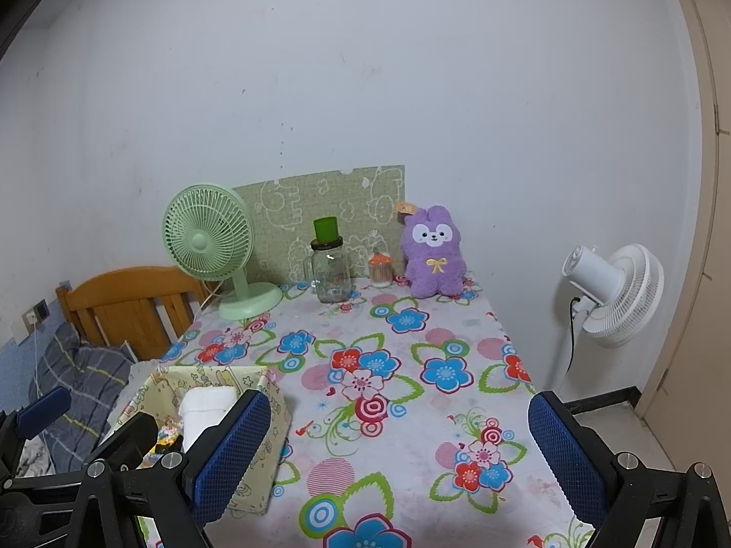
Q: Which is further into the scene, the white floor fan at pixel (622, 287) or the green desk fan at pixel (205, 225)? Answer in JSON.
A: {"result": "white floor fan"}
